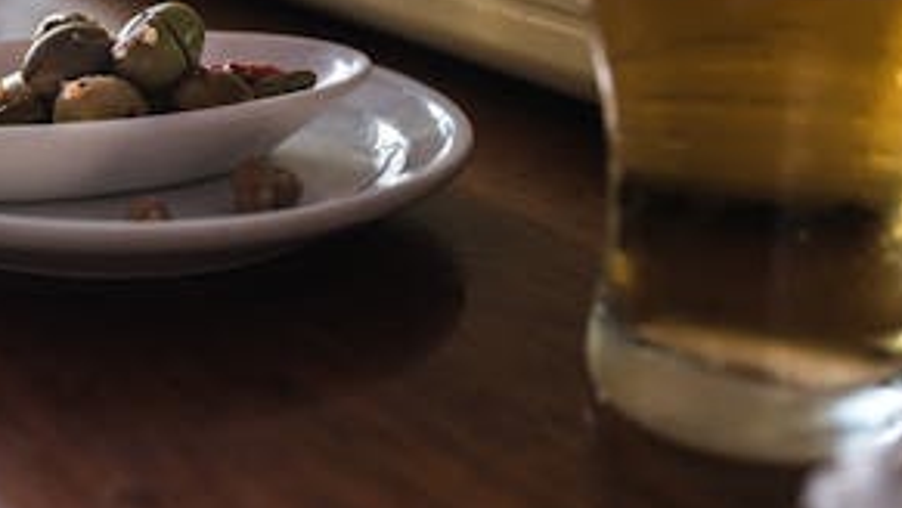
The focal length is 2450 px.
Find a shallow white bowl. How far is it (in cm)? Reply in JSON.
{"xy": [41, 156], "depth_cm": 49.7}
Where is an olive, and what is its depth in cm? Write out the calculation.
Location: (97, 100)
Endpoints: (54, 103), (144, 97)
Apparent size = sqrt((144 - 54)**2 + (103 - 97)**2) = 90 px
Actual size ~ 1.9 cm
Distance from the camera = focal length * actual size / apparent size = 2450 * 1.9 / 90 = 51.7 cm
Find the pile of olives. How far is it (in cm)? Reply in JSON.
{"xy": [125, 72], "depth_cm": 53.4}
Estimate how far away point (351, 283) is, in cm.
50.5
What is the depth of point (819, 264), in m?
0.43
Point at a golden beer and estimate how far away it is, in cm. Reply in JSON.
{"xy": [776, 144], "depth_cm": 43.2}
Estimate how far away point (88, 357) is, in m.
0.47
